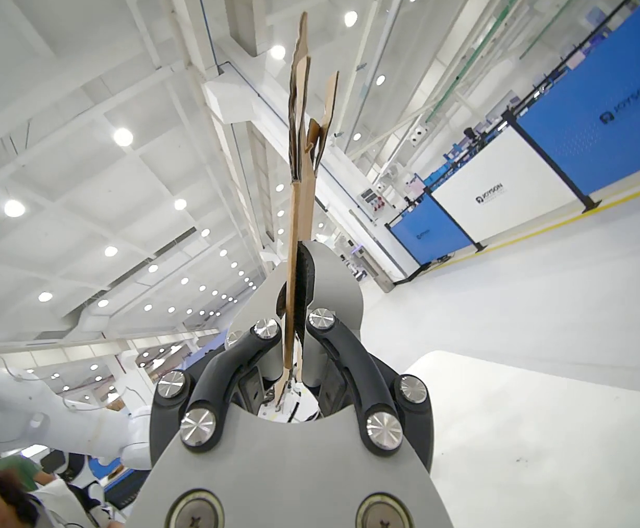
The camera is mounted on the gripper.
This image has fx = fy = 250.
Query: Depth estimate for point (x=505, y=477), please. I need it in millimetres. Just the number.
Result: 281
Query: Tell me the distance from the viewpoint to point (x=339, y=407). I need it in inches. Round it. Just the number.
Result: 3
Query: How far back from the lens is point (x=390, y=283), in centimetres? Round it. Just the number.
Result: 456
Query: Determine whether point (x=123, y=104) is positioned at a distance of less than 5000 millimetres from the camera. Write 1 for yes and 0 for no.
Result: 1
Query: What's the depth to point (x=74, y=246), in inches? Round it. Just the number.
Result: 132
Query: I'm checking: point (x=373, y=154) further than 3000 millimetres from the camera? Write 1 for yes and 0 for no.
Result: 1
